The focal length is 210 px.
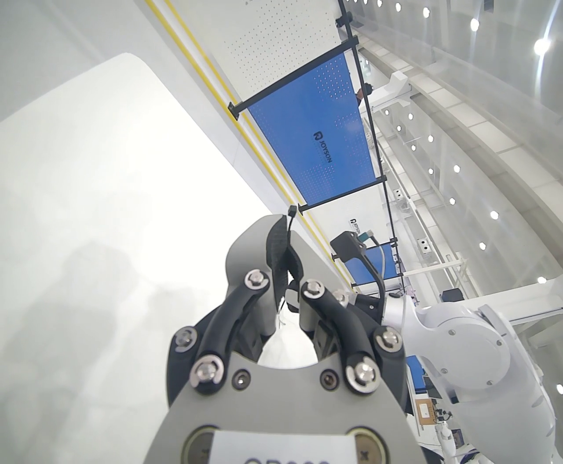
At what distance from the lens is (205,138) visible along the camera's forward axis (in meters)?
0.383

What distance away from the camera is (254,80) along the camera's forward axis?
5.037 ft

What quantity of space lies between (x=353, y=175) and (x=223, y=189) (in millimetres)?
2368

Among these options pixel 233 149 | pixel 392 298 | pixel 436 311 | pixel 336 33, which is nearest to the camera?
pixel 436 311

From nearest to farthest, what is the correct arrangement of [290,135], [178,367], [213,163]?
[178,367], [213,163], [290,135]

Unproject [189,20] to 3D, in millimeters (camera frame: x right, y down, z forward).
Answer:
(-606, -1316, 1214)

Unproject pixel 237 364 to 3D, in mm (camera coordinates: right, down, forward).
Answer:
(-15, 41, 64)

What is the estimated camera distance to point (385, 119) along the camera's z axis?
597.9cm

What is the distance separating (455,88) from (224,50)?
5.281 metres

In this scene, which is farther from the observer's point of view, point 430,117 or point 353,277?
point 430,117

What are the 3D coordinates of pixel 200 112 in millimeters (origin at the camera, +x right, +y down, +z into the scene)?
(-607, -841, 1446)

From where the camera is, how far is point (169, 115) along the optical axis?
1.030 feet

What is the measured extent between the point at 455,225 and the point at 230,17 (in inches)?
240.17

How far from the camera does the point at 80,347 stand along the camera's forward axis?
0.148 meters

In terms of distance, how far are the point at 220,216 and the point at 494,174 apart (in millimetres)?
5714

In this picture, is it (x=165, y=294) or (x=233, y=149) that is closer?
(x=165, y=294)

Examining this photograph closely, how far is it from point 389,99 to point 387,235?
3981mm

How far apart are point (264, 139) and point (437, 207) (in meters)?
5.185

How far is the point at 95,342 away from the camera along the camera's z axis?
157 mm

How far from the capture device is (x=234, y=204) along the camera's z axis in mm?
410

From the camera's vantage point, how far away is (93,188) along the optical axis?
0.189m

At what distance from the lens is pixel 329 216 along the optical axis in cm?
306.9

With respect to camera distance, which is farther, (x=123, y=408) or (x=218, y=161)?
(x=218, y=161)
